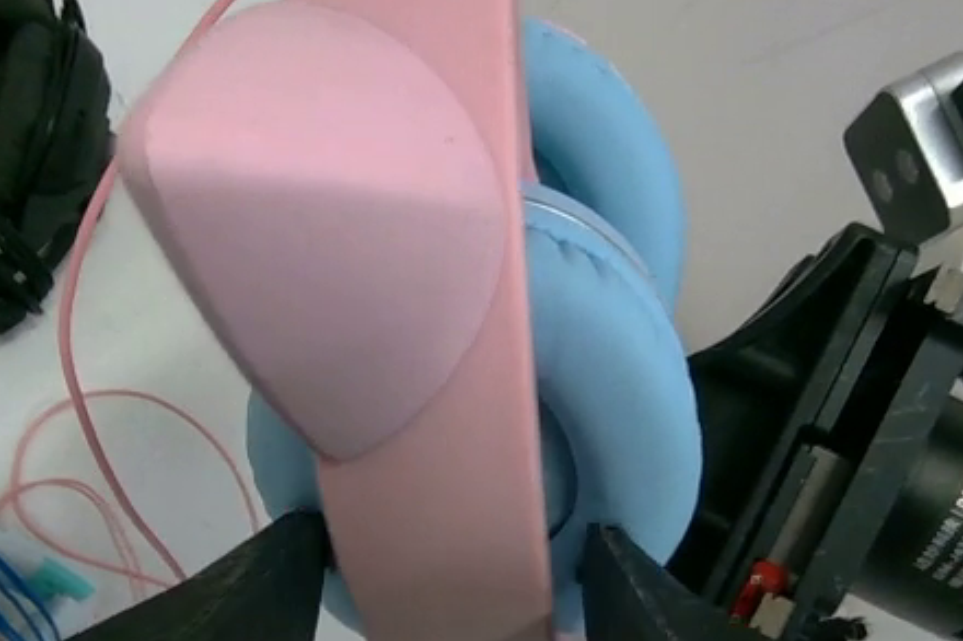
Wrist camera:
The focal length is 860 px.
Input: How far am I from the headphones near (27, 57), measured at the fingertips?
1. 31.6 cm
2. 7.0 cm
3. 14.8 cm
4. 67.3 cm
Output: 1.
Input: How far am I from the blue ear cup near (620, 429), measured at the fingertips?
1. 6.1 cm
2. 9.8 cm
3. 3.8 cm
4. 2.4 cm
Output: 3.
